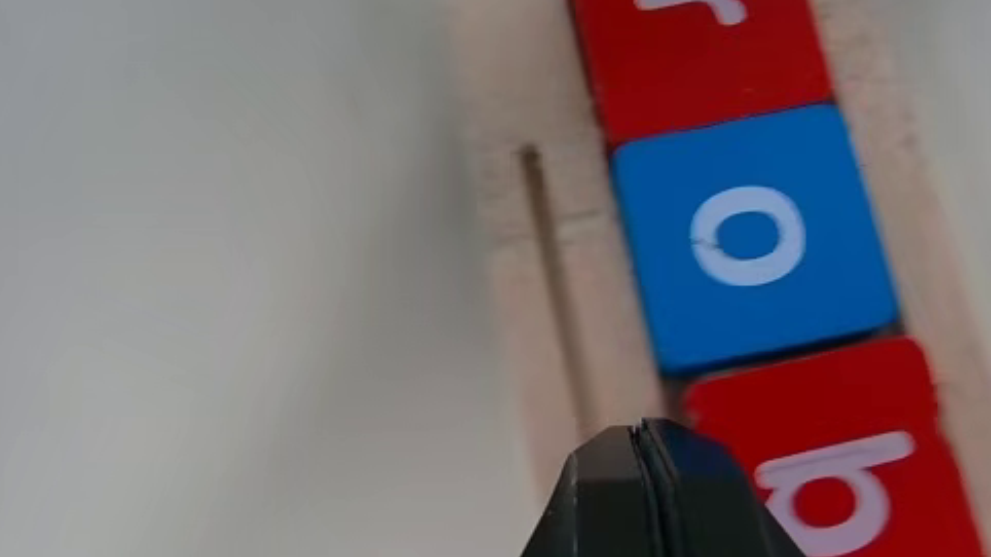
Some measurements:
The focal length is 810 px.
* **the blue block est. width:** 3 cm
* **the blue block camera distance:** 11 cm
